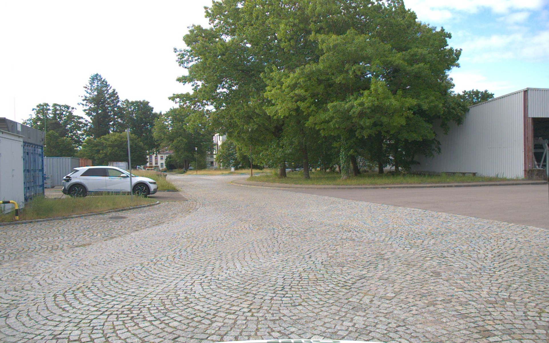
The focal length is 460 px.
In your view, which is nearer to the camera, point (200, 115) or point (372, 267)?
point (372, 267)

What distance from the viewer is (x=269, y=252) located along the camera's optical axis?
792 centimetres

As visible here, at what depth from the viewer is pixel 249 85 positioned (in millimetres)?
35600

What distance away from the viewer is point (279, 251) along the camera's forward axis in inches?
311

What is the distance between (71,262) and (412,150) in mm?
37660

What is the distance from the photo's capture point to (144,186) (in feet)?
77.8

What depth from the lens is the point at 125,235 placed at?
39.5 ft

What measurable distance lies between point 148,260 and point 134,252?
3.05 ft

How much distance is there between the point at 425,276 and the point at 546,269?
1.73 metres

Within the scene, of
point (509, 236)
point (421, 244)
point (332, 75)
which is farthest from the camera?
point (332, 75)

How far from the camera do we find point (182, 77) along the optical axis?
3938cm

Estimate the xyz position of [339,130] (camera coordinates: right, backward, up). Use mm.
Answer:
(4044, -30886, 2441)

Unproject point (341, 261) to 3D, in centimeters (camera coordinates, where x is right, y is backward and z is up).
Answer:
(96, -710, -136)

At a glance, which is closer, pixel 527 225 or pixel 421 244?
pixel 421 244

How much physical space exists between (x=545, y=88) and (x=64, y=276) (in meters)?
31.4

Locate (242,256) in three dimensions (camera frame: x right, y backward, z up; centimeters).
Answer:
(-61, -766, -138)

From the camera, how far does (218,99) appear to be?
41.2m

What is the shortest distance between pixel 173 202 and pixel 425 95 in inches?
670

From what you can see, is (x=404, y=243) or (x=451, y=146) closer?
(x=404, y=243)

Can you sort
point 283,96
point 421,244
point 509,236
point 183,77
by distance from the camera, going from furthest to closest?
1. point 183,77
2. point 283,96
3. point 509,236
4. point 421,244

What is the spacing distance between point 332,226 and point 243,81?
100 ft

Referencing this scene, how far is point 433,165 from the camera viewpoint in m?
38.9

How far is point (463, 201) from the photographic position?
16171 mm
